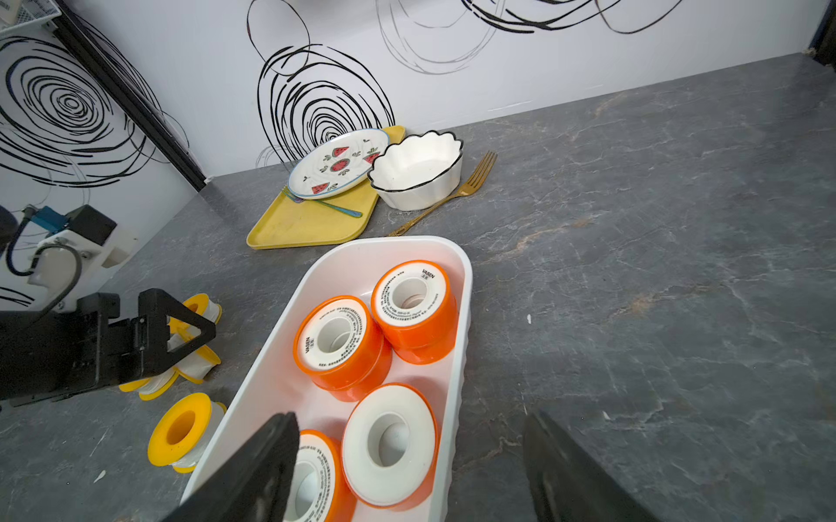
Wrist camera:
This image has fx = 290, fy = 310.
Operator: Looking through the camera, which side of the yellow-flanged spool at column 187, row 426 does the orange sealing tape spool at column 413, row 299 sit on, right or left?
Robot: right
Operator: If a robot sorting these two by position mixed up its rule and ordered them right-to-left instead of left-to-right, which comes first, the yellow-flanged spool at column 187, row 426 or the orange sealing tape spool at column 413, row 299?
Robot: the orange sealing tape spool
